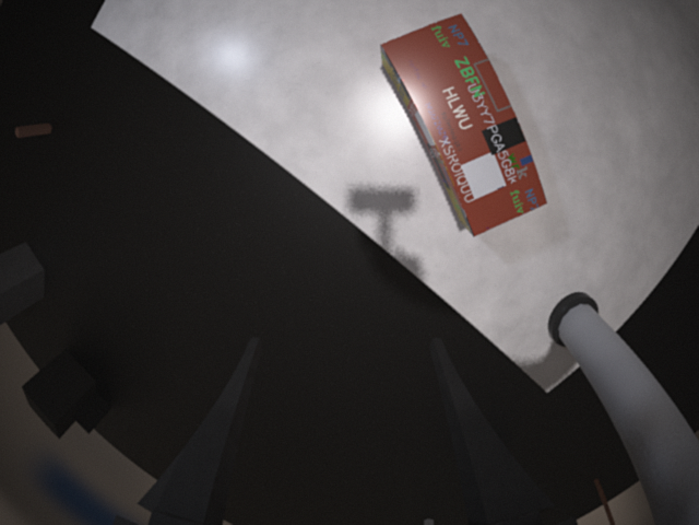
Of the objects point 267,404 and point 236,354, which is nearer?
point 236,354

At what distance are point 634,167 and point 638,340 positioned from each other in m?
1.56

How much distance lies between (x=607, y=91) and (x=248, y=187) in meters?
1.12

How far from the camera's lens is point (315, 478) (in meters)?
1.81

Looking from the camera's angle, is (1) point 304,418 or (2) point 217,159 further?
(1) point 304,418

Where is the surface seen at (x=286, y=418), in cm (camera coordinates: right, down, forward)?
(-36.2, 89.8, 155.6)

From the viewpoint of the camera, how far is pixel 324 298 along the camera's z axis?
1.23 meters

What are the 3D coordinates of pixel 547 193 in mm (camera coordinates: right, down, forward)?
(255, -89, 323)

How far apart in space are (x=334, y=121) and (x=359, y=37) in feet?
0.37

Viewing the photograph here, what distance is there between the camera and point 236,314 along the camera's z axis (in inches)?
52.11

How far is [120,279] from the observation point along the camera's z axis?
1378 millimetres

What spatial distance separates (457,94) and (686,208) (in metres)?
0.48

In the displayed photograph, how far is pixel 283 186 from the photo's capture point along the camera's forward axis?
1.08 metres

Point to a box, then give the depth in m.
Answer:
[465, 123], 0.252 m

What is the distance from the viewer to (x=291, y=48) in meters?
0.30

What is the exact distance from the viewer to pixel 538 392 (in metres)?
1.28

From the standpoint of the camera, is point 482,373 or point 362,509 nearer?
point 482,373

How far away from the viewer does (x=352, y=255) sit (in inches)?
44.97
